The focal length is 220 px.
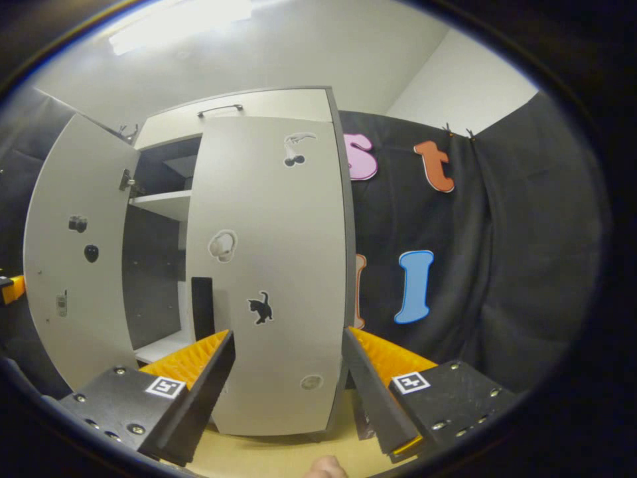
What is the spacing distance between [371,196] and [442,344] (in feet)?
2.415

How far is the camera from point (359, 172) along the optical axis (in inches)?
27.78

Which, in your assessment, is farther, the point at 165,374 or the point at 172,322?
the point at 172,322

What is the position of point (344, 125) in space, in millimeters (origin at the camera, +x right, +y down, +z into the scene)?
(122, -508, 739)

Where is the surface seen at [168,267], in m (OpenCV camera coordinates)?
(-0.439, 0.097, 0.513)

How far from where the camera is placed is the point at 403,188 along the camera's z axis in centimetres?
70.8

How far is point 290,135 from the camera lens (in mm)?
325

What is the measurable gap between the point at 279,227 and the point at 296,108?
304 mm

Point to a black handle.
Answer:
[202,308]

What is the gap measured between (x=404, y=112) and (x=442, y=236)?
1.265m

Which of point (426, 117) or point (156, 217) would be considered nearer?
point (156, 217)

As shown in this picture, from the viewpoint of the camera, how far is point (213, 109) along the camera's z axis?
1.151 feet

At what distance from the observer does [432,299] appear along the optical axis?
70.1 centimetres

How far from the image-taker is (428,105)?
0.993 m

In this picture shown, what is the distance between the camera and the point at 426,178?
0.709 meters

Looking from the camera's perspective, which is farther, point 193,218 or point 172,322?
point 172,322

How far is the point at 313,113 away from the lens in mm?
372

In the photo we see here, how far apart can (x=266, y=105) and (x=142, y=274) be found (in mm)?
539
